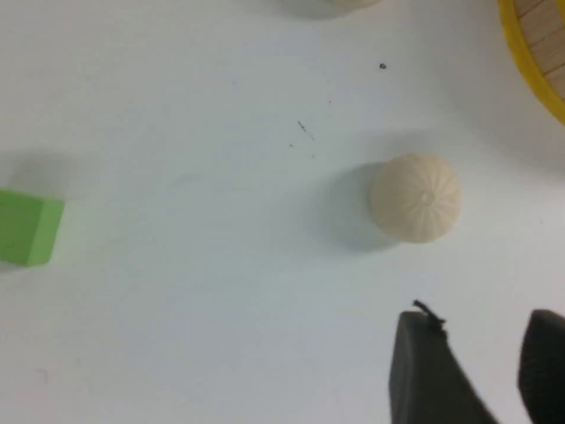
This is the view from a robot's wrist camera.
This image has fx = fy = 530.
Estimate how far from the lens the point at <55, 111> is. The distance between the lens and the point at <55, 111> is 12.3 in.
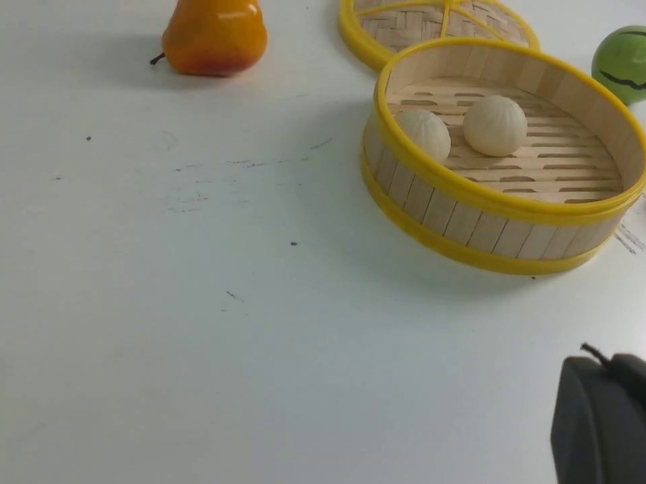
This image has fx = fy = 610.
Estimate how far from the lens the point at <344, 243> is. The distance between the lens and the point at <344, 243> is 17.1 in.
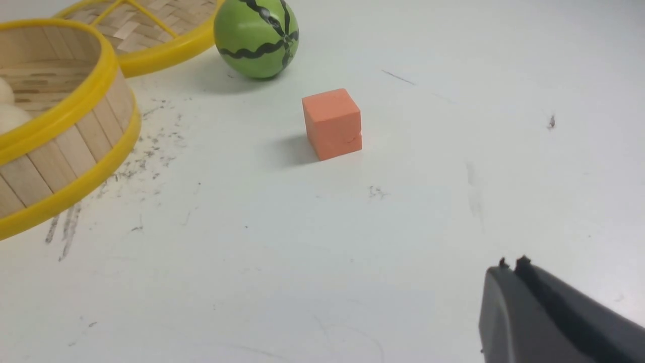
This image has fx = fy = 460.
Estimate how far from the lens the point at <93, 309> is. The distance between the lens and the point at <93, 309> is 10.5 in.
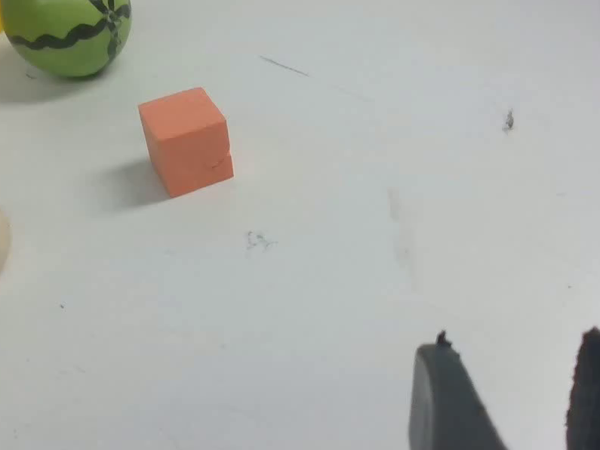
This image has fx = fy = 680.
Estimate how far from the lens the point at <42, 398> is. The distance between the lens and the point at <42, 398> is 10.1 in.
